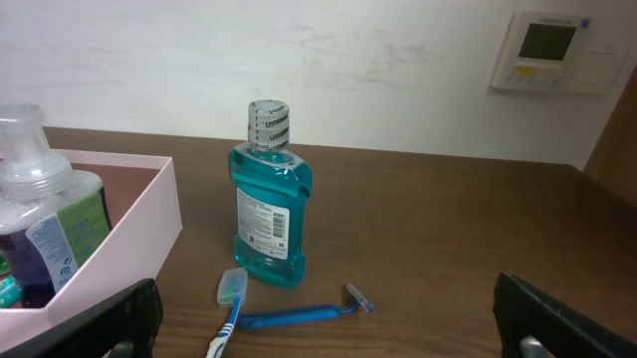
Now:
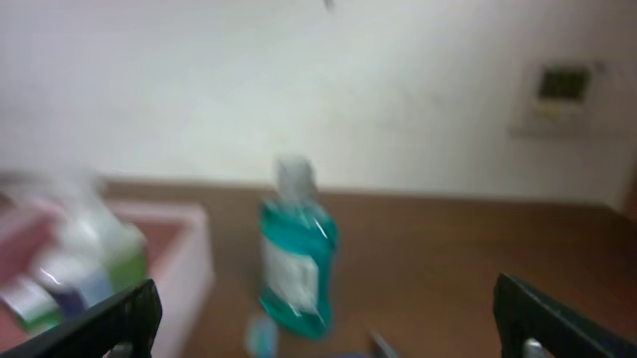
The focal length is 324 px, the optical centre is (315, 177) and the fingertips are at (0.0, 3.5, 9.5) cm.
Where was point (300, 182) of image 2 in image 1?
[276, 128]
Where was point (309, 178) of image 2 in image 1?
[284, 124]
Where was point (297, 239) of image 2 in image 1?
[269, 184]
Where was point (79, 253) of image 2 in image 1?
[23, 196]
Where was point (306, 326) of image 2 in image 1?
[277, 274]
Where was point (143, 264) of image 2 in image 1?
[103, 211]
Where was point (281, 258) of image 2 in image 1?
[251, 205]
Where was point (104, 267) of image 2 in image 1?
[54, 212]
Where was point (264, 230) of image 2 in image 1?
[235, 176]
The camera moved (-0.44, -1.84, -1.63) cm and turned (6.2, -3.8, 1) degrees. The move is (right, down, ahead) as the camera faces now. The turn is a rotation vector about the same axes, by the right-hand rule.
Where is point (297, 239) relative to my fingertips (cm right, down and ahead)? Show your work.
Same point in image 1: (269, 184)
Lens distortion: small
Corrected for the turn = (269, 184) rotated by (-6.2, 3.8, -1) degrees = (291, 220)
Parallax in y = 220 - 239 = -19 px
Pixels from centre = 220 - 177 = 43 px
Depth = (focal length × move down - pixels from centre × move ahead) / parallax = (324 × (-1.84) - 43 × (-1.63)) / (-19) = (-596.16 - (-70.09)) / (-19) = -526.07 / (-19) = 27.7 cm
Right of the camera = (x - centre x) × depth / focal length = (297 - 315) × 27.7 / 324 = -1.5 cm
Down from the camera = (y - centre y) × depth / focal length = (239 - 177) × 27.7 / 324 = 5.3 cm
Offset = (right, down, depth) - fingertips = (-1.5, 5.3, 27.7) - (0.0, 3.5, 9.5) = (-1.5, 1.8, 18.2) cm
Between the fingers? no
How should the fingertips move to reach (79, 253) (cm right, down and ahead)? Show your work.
Same point in image 1: (23, 196)
Lens distortion: small
Corrected for the turn = (23, 196) rotated by (-6.2, 3.8, -1) degrees = (57, 234)
Parallax in x = 57 - 79 = -22 px
Pixels from centre = 57 - 315 = -258 px
Depth = (focal length × move right - pixels from centre × move ahead) / parallax = (324 × (-0.44) - (-258) × (-1.63)) / (-22) = (-142.56 - 420.54) / (-22) = -563.1 / (-22) = 25.6 cm
Right of the camera ≈ -18.9 cm
Down from the camera ≈ 6.0 cm
Offset = (right, down, depth) - fingertips = (-18.9, 6.0, 25.6) - (0.0, 3.5, 9.5) = (-18.9, 2.5, 16.1) cm
Between the fingers? no
